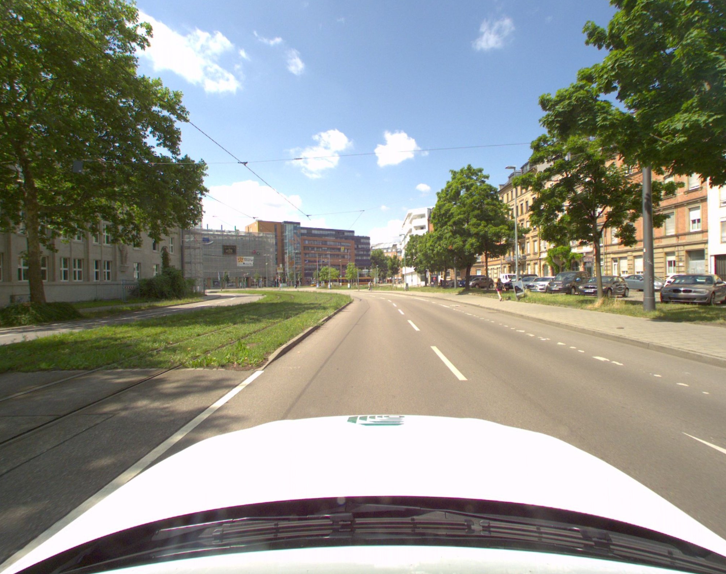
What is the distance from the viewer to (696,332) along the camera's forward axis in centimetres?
851

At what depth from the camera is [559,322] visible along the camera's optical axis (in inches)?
478

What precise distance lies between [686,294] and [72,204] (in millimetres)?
29798

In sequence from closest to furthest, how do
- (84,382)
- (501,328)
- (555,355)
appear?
(84,382) → (555,355) → (501,328)

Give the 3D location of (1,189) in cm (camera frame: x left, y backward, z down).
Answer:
(2122, -2118, -570)

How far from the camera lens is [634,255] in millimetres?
34759

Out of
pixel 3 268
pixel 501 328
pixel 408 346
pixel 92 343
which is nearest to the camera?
pixel 408 346

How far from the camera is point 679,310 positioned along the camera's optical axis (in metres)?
12.1

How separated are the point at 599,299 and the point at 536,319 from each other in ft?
13.7

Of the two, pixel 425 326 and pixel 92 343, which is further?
pixel 425 326

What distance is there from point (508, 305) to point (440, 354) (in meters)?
12.9

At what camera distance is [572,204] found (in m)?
16.1

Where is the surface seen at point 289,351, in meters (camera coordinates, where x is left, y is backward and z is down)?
(1.57, -7.66, 1.37)

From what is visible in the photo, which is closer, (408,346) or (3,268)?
(408,346)

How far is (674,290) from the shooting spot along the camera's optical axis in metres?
15.1

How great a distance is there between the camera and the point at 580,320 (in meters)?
11.9

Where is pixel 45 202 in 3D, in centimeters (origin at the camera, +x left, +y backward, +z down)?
(1696, -1923, -448)

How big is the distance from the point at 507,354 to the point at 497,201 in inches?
1014

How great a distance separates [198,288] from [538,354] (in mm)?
47939

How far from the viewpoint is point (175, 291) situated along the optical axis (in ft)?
117

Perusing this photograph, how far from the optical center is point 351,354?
7403 millimetres

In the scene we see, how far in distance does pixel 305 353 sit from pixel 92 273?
34816mm

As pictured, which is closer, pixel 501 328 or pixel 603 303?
pixel 501 328
